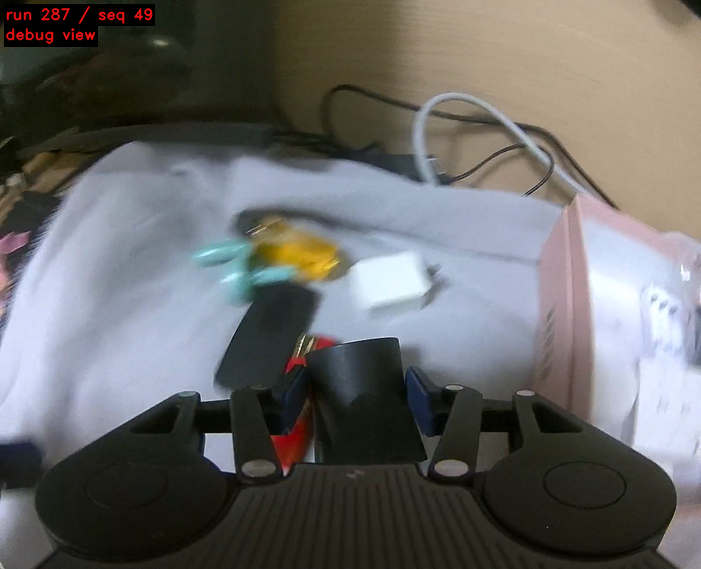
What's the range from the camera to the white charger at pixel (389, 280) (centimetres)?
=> about 20.5 cm
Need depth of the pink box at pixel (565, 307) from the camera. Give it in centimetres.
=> about 16.0 cm
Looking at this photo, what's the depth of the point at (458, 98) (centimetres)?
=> about 23.8 cm
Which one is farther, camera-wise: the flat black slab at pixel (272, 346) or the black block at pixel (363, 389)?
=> the flat black slab
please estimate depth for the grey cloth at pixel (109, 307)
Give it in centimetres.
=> about 19.4 cm
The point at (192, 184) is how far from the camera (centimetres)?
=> about 25.2 cm
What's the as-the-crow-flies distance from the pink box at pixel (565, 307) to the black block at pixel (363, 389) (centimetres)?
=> about 12.7 cm
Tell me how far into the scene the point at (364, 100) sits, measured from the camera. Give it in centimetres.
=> about 29.2 cm
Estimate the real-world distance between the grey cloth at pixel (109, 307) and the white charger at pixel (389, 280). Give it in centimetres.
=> about 20.7 cm
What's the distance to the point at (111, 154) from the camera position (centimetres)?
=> about 23.3 cm
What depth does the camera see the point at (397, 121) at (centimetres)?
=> about 29.8 cm
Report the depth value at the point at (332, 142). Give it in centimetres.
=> about 29.6 cm
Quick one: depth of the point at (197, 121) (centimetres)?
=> about 20.5 cm
